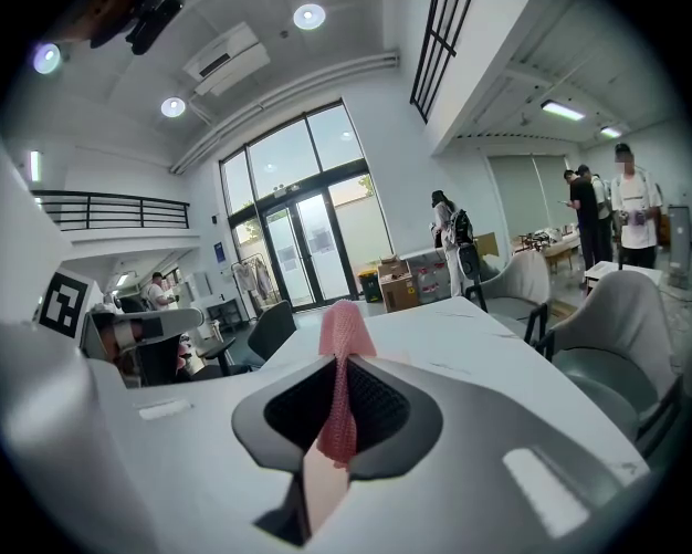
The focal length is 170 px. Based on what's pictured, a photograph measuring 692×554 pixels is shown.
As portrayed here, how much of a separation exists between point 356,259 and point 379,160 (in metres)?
1.855

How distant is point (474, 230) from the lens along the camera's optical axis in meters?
2.481

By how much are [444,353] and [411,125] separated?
3.650 m

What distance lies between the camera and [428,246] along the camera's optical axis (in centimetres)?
267.7

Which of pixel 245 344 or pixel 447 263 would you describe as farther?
pixel 245 344

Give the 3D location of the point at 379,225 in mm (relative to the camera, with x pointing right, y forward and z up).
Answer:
(629, 3011, 968)

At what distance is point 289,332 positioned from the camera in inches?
46.57

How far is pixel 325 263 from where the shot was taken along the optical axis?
3.358m

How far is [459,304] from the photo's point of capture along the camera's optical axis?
0.485 metres

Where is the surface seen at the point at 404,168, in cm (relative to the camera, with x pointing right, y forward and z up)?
(100.6, 250.8, 186.7)

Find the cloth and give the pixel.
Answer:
[344,376]

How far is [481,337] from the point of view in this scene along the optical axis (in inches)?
12.18

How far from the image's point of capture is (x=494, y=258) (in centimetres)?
236.1

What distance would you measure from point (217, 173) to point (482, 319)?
17.209 ft

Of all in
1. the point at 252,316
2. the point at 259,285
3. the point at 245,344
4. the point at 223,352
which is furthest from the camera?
the point at 252,316

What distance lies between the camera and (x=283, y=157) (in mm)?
3050

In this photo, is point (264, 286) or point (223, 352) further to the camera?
point (264, 286)

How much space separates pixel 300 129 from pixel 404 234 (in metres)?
3.192
